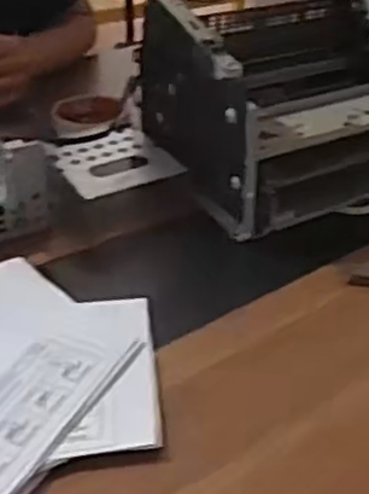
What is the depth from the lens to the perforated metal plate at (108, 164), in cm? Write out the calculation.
Edges: (49, 146), (184, 171)
Physical span across the view ~ 13.1 cm
Apparent span = sqrt((184 - 49)**2 + (171 - 146)**2) = 137 px
Focal length ~ 770 px
Depth = focal length * physical span / apparent span = 770 * 13.1 / 137 = 73.6 cm
